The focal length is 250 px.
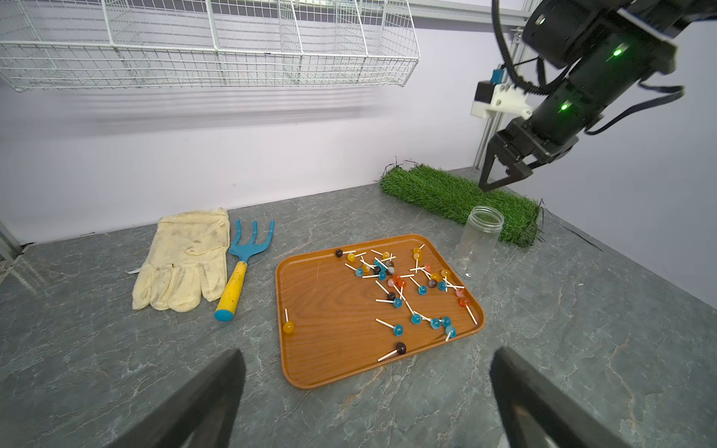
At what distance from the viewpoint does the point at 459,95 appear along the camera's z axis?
0.742 m

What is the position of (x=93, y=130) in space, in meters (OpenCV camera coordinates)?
(-0.488, -0.155, 0.456)

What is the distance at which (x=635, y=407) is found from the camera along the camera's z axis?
0.314 meters

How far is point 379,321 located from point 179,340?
0.278 meters

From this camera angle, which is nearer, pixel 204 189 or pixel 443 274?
pixel 443 274

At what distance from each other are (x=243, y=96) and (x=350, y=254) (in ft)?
1.255

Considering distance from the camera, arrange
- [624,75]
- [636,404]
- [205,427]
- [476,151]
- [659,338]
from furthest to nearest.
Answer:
[476,151], [659,338], [636,404], [624,75], [205,427]

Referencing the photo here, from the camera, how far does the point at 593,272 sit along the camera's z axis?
19.71 inches

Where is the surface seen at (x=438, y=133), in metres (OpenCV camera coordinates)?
(0.238, -0.254, 0.777)

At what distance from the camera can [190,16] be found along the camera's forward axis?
42.8cm

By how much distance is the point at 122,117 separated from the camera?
463 millimetres

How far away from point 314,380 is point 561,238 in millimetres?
605

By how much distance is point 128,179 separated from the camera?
512mm

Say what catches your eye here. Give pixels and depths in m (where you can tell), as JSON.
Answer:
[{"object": "small clear plastic jar", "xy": [478, 243]}, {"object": "tiny lollipop candies", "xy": [403, 286], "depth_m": 0.429}]

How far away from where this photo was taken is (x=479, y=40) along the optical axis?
2.229 feet

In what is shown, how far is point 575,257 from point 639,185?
0.634 feet

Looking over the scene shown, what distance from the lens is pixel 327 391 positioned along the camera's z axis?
30.4 centimetres

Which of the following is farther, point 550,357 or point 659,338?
point 659,338
